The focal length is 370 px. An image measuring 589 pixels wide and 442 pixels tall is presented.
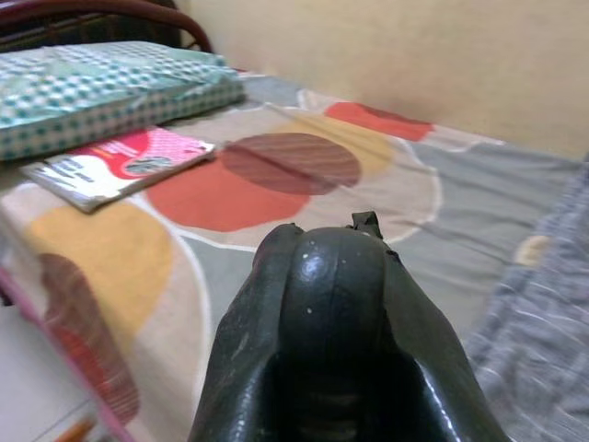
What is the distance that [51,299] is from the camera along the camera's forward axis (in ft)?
2.125

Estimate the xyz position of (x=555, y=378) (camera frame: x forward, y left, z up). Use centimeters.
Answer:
(33.6, -22.6, -14.3)

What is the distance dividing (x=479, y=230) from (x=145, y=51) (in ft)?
2.910

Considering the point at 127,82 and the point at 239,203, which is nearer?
the point at 239,203

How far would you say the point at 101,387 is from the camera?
1.873ft

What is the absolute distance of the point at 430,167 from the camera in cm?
77.5

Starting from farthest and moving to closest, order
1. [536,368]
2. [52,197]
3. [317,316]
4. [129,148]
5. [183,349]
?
[129,148] > [52,197] > [183,349] > [536,368] > [317,316]

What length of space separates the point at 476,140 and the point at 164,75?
73.7 cm

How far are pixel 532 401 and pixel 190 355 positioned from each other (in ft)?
1.085

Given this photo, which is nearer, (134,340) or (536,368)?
(536,368)

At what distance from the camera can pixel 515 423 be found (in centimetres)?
30.3

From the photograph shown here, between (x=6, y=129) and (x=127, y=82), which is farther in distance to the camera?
(x=127, y=82)

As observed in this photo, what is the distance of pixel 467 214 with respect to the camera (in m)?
0.629

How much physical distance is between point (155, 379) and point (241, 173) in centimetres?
39.7

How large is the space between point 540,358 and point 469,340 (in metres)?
0.060

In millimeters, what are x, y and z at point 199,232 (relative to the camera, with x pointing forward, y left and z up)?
(568, 149, -24)

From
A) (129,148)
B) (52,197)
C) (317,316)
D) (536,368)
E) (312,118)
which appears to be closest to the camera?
(317,316)

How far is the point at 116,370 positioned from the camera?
51.9cm

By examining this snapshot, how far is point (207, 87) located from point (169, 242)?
52.4cm

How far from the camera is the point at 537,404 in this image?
0.317 metres

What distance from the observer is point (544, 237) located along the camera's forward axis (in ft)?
1.750

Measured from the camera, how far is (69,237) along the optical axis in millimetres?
560

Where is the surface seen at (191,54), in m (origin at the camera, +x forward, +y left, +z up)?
(0.994, 0.282, 0.426)
